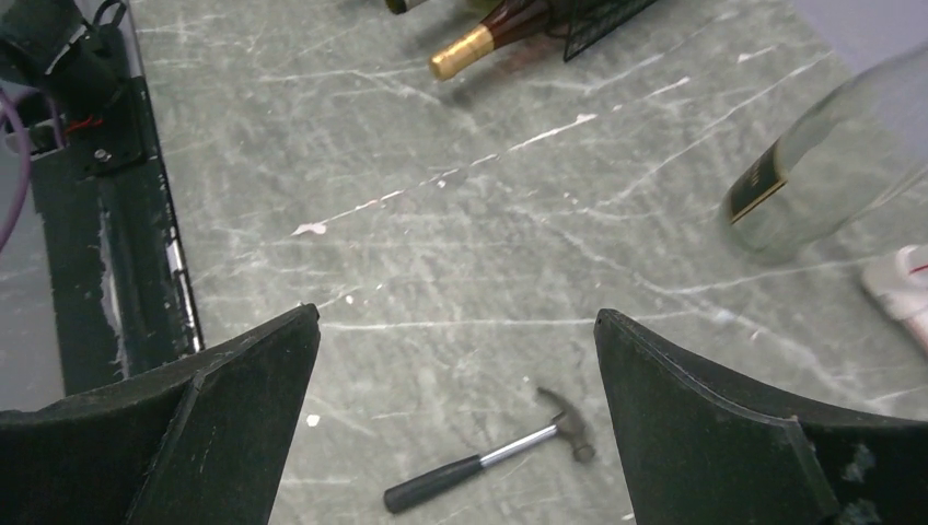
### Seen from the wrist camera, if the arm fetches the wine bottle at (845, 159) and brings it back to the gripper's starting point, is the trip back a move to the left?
Yes.

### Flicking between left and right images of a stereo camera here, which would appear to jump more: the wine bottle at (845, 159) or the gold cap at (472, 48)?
The wine bottle.

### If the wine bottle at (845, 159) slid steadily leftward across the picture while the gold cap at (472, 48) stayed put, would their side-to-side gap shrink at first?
Yes.

